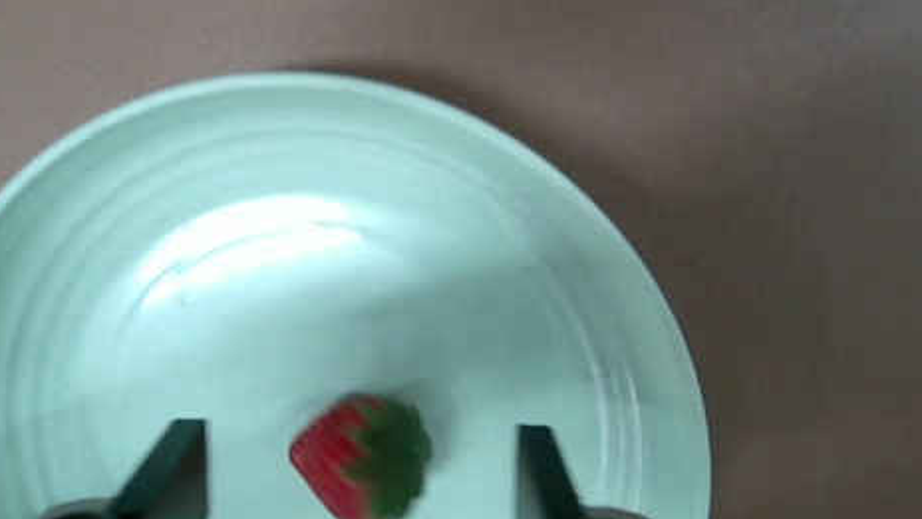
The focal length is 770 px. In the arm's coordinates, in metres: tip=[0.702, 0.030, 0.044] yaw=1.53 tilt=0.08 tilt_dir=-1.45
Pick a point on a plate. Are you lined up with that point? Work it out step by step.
Plate: at (66, 287)
Where the gripper would land: (371, 453)
Error right in the image ~ -0.083 m
Error up in the image ~ 0.036 m
Image right, in the arm's axes = (cos(yaw), sin(yaw)) = (cos(1.53), sin(1.53)) = (0.041, 0.999)
Image up, in the arm's axes = (-sin(yaw), cos(yaw)) = (-0.999, 0.041)
Move = error right * image right + error up * image up = -0.083 * (0.041, 0.999) + 0.036 * (-0.999, 0.041) = (-0.039, -0.081) m
New position = tip + move = (0.702, 0.030) + (-0.039, -0.081) = (0.663, -0.051) m
Distance to move = sqrt((-0.039)**2 + (-0.081)**2) = 0.090 m
Lined up (within 0.02 m)? 0.090 >= 0.02, so no
